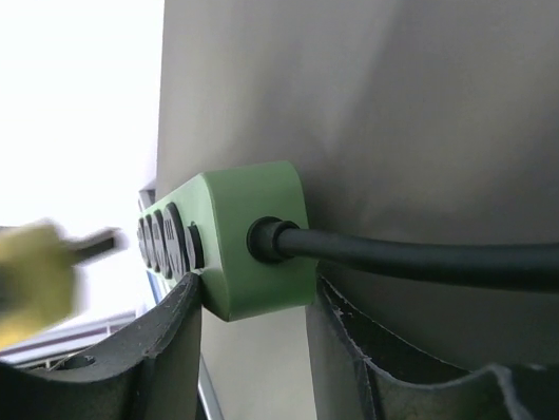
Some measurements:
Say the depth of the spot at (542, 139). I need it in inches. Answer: Approximately 2.9 in.
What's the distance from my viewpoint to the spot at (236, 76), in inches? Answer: 7.4 in from the camera.
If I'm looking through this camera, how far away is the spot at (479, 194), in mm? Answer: The camera is 86 mm from the spot at (479, 194).
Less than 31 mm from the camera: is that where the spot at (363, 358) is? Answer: No
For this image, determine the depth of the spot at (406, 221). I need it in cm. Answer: About 10.5 cm from the camera.
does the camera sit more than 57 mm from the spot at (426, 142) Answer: Yes
